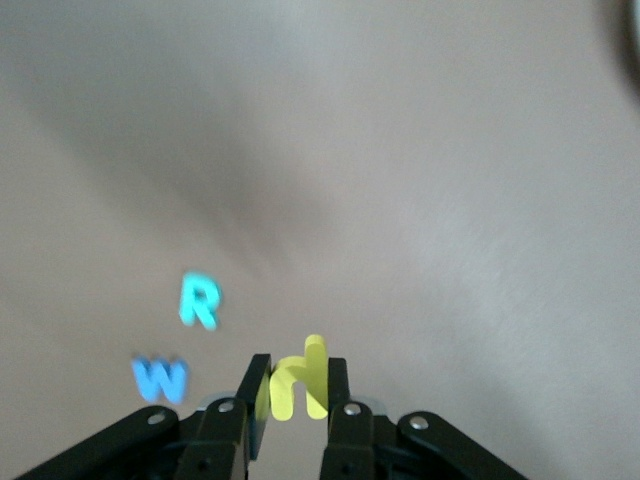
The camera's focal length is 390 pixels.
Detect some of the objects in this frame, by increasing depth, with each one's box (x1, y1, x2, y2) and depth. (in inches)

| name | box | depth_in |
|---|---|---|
| cyan letter R | [179, 272, 221, 330] | 10.7 |
| blue letter W | [131, 357, 188, 404] | 11.2 |

